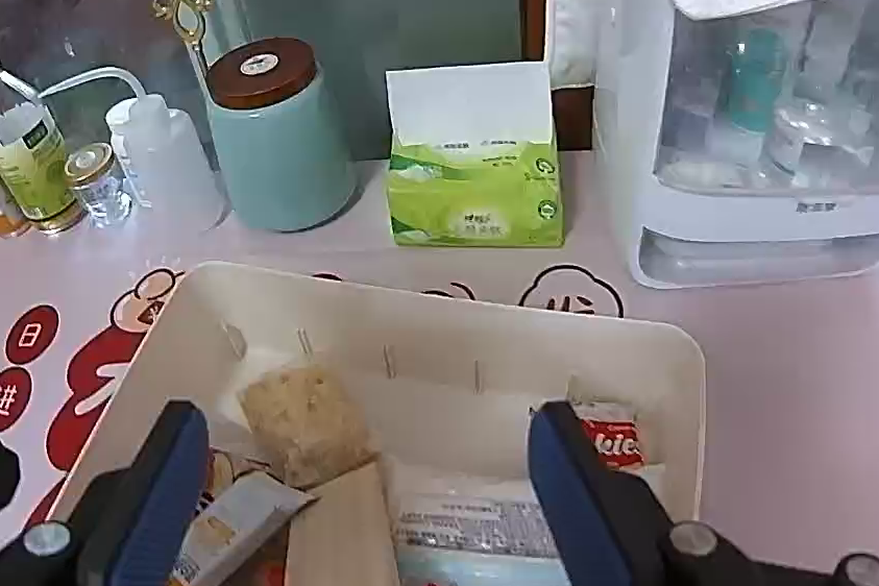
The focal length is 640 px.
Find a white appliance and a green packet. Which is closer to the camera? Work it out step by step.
White appliance: at (854, 43), depth: about 27.2 cm
Green packet: at (495, 193), depth: about 43.8 cm
Depths: 27.2 < 43.8
Answer: white appliance
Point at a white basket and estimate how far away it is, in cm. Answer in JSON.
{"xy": [443, 376], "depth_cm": 39.1}
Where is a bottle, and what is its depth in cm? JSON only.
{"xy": [20, 137], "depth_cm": 50.4}
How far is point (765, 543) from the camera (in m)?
0.285
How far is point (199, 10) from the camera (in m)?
0.503
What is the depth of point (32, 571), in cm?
6.7
